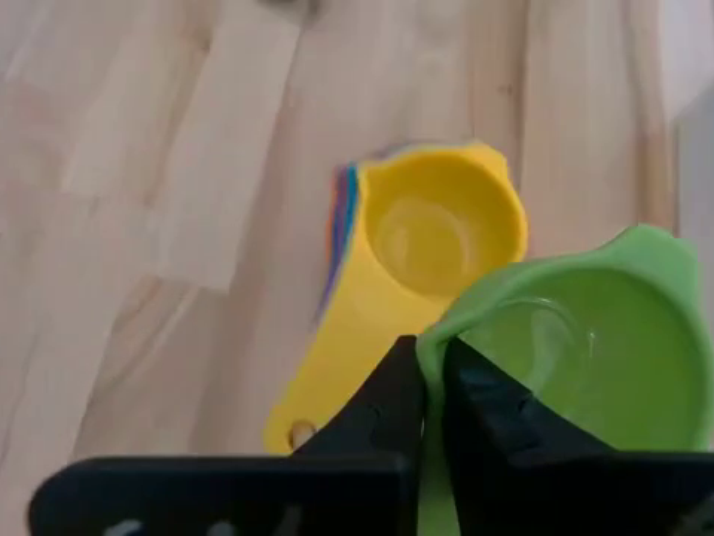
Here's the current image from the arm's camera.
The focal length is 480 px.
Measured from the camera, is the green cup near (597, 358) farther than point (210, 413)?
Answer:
No
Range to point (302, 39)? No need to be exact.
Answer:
0.28m
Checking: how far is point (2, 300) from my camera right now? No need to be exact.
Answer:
0.21m
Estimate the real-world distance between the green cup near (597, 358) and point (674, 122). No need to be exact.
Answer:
0.25m
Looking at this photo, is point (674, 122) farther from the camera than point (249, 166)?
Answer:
Yes
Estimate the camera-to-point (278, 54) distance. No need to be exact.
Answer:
0.27m
